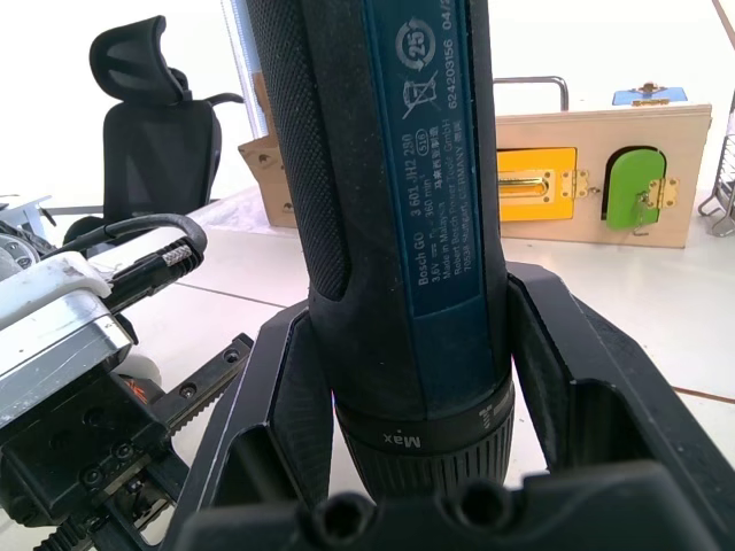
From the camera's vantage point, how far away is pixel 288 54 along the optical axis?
61 millimetres

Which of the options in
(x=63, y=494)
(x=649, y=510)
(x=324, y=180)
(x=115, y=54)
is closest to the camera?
(x=649, y=510)

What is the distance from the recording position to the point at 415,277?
6.8 cm

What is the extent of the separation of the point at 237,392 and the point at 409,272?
3.2 centimetres

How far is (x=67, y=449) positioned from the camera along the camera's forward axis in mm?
122

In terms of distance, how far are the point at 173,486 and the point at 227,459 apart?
3.80 inches

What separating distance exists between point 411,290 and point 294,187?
0.081 ft

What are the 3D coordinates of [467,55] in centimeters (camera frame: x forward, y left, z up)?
(6.3, -1.4, 3.2)

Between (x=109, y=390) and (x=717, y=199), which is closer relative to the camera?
(x=109, y=390)

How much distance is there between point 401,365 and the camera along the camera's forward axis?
0.07 m

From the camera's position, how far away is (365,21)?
57mm

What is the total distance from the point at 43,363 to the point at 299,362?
73 millimetres

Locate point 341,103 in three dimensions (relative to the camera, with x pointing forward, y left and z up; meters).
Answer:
(0.061, 0.004, 0.024)

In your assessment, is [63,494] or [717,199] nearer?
[63,494]

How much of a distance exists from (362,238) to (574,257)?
40.2 cm

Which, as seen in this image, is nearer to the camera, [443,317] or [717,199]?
[443,317]

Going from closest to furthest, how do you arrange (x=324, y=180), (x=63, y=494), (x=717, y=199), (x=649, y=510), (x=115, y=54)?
1. (x=649, y=510)
2. (x=324, y=180)
3. (x=63, y=494)
4. (x=717, y=199)
5. (x=115, y=54)

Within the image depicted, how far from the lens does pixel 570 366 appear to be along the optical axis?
0.06m

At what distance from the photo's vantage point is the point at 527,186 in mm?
424

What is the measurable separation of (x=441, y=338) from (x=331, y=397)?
30 mm

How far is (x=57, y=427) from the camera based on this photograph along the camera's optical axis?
0.395 ft

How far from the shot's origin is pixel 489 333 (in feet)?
0.25

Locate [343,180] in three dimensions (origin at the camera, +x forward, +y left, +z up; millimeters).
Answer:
(64, 4, 14)
